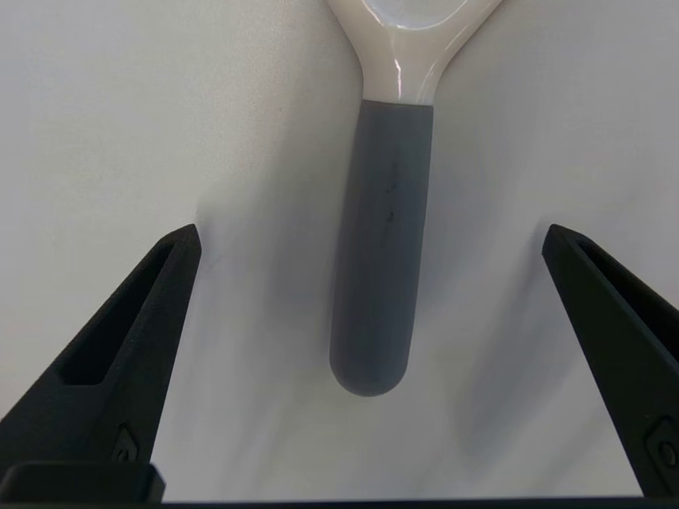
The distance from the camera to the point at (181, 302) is 11 centimeters.
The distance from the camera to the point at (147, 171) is 13 centimeters.
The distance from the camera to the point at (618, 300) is 9 centimeters.
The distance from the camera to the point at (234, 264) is 14 centimeters.
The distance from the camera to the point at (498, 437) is 17 centimeters.
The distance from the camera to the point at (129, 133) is 12 centimeters.
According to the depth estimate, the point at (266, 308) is 14 centimeters from the camera.
